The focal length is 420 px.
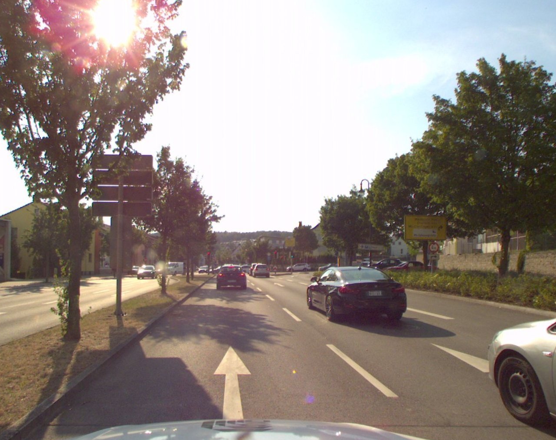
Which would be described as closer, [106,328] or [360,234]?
[106,328]

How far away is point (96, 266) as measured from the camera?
203ft

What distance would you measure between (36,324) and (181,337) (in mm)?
4588

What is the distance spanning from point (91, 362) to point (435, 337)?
6.40 m

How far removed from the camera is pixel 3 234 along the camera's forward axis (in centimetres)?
3368

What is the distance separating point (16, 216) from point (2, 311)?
41.9 metres

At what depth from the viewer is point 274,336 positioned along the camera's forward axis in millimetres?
8382

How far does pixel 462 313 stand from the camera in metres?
12.2

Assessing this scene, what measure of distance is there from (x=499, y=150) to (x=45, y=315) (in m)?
16.2

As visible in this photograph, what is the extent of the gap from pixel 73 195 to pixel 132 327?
322cm

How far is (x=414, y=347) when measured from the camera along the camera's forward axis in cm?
741

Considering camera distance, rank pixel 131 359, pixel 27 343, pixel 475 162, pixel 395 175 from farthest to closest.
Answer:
pixel 395 175, pixel 475 162, pixel 27 343, pixel 131 359

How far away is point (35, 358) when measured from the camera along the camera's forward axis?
566cm

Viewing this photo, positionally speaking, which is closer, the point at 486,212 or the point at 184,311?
the point at 184,311

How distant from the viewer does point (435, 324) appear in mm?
10032

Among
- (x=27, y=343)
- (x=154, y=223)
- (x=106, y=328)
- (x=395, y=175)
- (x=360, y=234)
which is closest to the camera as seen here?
(x=27, y=343)

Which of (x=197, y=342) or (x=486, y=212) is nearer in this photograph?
(x=197, y=342)

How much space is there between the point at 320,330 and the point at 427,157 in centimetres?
1095

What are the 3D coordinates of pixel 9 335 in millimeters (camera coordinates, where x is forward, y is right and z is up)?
(8247, -5799, -2427)

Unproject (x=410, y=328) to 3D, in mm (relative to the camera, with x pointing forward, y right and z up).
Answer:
(9510, 2845, -2398)

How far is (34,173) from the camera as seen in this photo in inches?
267

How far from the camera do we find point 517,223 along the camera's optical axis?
17.8 metres

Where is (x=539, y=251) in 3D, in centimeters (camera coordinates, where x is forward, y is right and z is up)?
(3346, 1893, -247)
